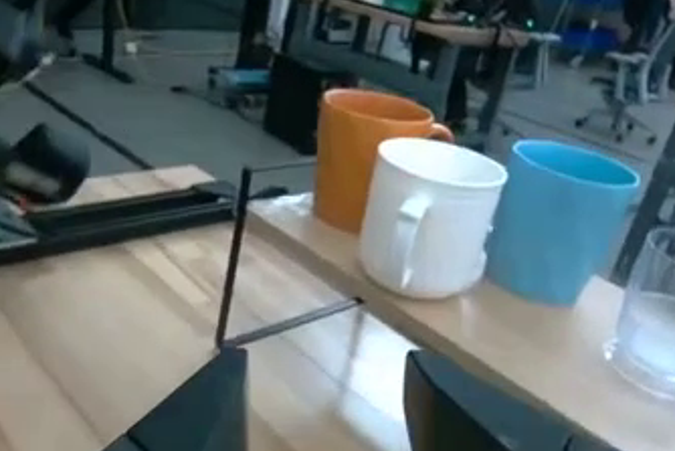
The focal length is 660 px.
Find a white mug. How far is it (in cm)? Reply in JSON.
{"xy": [439, 183], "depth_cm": 40.8}
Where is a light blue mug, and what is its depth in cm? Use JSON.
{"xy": [570, 189], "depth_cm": 42.9}
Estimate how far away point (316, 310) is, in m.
0.698
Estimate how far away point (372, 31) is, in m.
3.985
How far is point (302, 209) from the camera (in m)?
0.556
